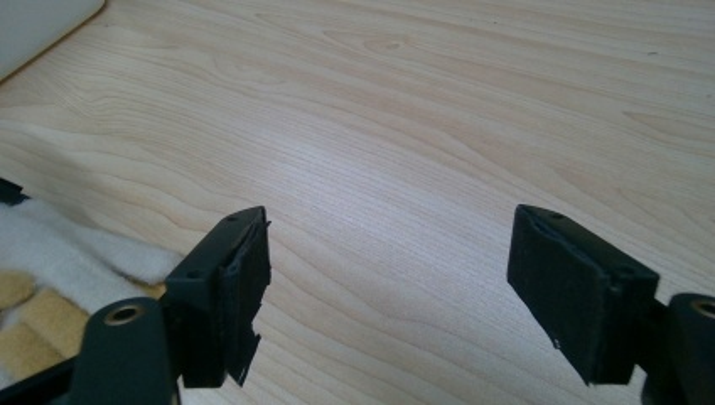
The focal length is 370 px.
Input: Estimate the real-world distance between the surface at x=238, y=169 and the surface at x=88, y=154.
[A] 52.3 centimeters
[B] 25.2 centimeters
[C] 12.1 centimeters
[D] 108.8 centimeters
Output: [C]
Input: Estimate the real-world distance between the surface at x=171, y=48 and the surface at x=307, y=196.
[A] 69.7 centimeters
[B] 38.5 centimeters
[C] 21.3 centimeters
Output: [C]
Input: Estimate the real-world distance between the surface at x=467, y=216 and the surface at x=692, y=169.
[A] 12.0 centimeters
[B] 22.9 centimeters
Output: [A]
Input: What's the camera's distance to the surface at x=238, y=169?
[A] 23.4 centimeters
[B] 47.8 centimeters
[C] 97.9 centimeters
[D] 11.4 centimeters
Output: [A]
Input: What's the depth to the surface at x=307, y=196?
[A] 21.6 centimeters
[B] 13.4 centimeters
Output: [A]
